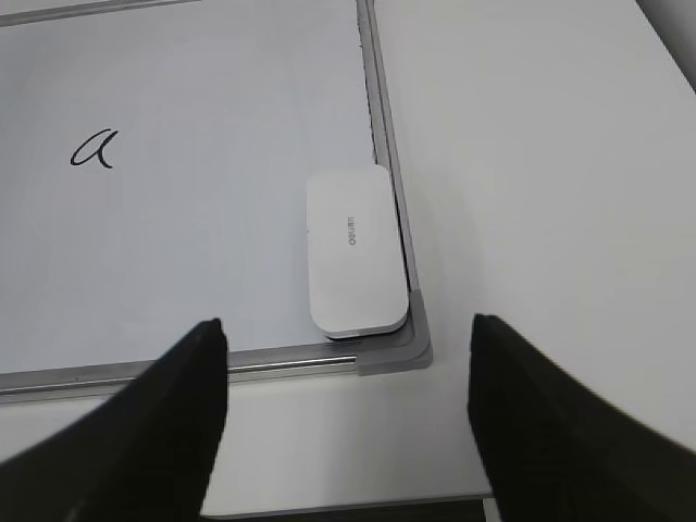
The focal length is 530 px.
How far is the white eraser @ (353, 248) from where the picture was taken? The white eraser @ (353, 248) sits about 35.5 centimeters away.
How far is the spot at (143, 459) from me, looking through this camera? About 7.5 centimeters.
I'm trying to tell which is farther from the camera, the spot at (404, 404) or the spot at (519, 169). The more distant is the spot at (519, 169).
how far the spot at (143, 459) from the white eraser @ (353, 248) Best guess: 28.3 centimeters.
depth of the spot at (556, 317) 34.6 centimeters, roughly.
Can you tell if the spot at (224, 458) is more than 60 centimeters away from the camera? Reply YES or NO. NO.
how far away is the spot at (599, 340) from the spot at (415, 38) 33.6 centimeters or so.
